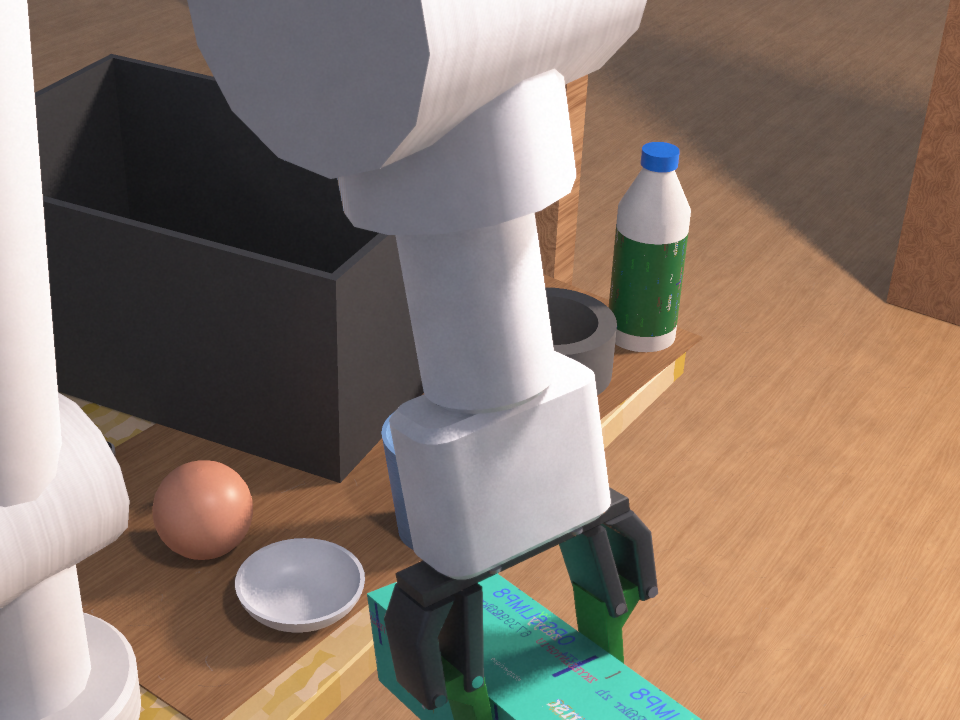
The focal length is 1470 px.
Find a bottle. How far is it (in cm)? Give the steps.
Location: (650, 253)
Endpoints: (637, 351), (662, 142)
Size in the image = sqrt((662 - 637)^2 + (351 - 142)^2) = 210 px
Physical size ≈ 17.9 cm
Depth = focal length * physical size / size in the image = 1470 * 17.9 / 210 = 125.3 cm
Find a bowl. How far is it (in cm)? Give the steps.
Location: (300, 584)
Endpoints: (235, 585), (363, 585)
Size in the image = 363 - 235 = 128 px
Physical size ≈ 8.2 cm
Depth = focal length * physical size / size in the image = 1470 * 8.2 / 128 = 94.2 cm
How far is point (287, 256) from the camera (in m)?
1.329
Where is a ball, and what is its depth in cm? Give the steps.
Location: (202, 510)
Endpoints: (152, 510), (252, 510)
Size in the image = 252 - 152 = 100 px
Physical size ≈ 6.5 cm
Depth = focal length * physical size / size in the image = 1470 * 6.5 / 100 = 95.5 cm
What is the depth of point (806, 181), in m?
3.550
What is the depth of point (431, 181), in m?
0.422
